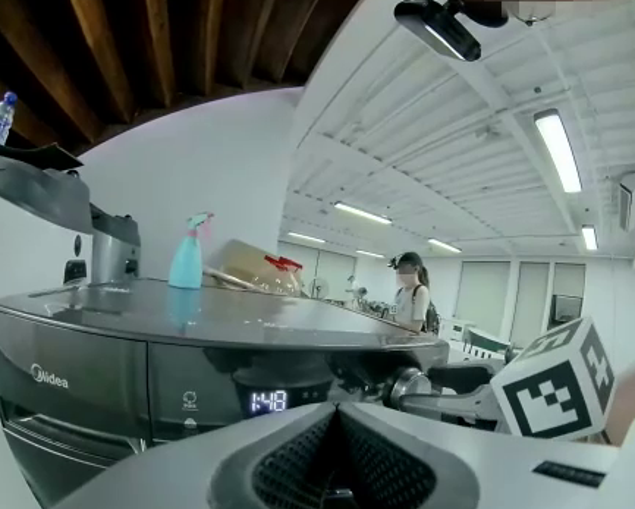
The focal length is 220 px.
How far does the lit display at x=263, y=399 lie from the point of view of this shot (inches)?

6.6 inches

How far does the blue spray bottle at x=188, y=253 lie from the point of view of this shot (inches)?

20.6 inches

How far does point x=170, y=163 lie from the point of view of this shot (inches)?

54.7 inches

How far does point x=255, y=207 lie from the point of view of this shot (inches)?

70.6 inches

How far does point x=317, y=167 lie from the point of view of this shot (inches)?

130.6 inches

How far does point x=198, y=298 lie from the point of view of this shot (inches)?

14.8 inches

